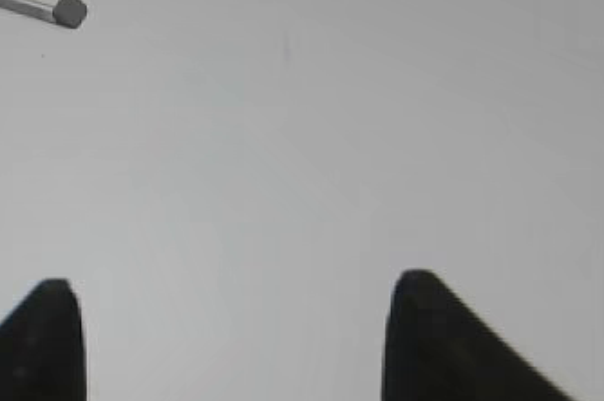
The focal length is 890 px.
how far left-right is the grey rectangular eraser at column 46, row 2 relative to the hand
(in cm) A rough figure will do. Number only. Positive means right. -9
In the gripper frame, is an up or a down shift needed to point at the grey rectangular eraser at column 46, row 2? down
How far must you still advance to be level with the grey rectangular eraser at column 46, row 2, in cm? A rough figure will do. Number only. 34
